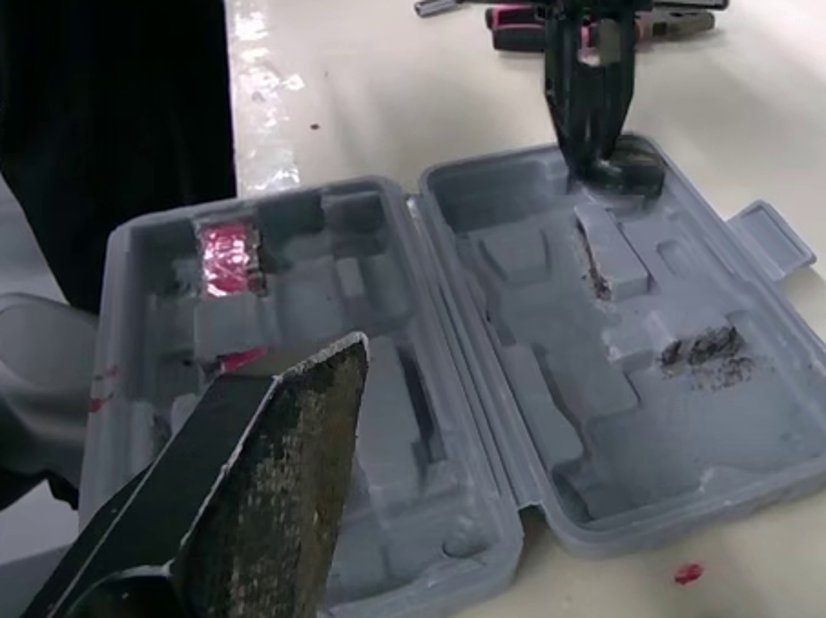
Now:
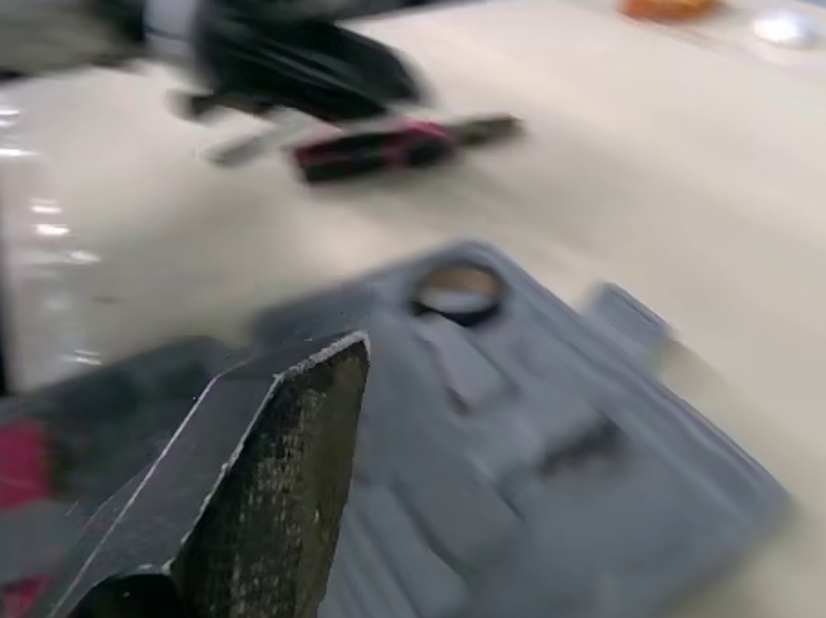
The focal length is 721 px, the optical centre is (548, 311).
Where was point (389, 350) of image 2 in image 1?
[544, 221]
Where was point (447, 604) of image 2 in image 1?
[564, 456]
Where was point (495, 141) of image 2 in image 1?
[680, 34]
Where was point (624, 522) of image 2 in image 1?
[732, 424]
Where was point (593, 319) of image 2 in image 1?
[738, 232]
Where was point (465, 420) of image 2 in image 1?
[603, 301]
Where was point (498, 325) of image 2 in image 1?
[647, 219]
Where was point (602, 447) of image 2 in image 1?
[723, 352]
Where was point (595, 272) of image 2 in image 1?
[754, 187]
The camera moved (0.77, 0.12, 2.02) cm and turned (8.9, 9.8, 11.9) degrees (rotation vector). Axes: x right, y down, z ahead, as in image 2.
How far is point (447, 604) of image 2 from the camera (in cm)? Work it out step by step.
In image 1: (564, 456)
Lens distortion: small
With the camera's turn undone = (564, 456) rotated by (-8.9, -9.8, -11.9) degrees = (482, 585)
Shift in x = 482 - 447 = 35 px
Pixels from centre = 482 - 548 = -66 px
Depth = (focal length · move right - pixels from centre · move ahead) / shift = (721 · 0.77 - (-66) · 2.02) / 35 = (555.17 - (-133.32)) / 35 = 688.49 / 35 = 19.7 cm
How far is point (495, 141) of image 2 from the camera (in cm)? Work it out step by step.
In image 1: (680, 34)
Lens distortion: small
With the camera's turn undone = (680, 34) rotated by (-8.9, -9.8, -11.9) degrees = (508, 150)
Shift in x = 508 - 495 = 13 px
Pixels from centre = 508 - 548 = -40 px
Depth = (focal length · move right - pixels from centre · move ahead) / shift = (721 · 0.77 - (-40) · 2.02) / 13 = (555.17 - (-80.8)) / 13 = 635.97 / 13 = 48.9 cm
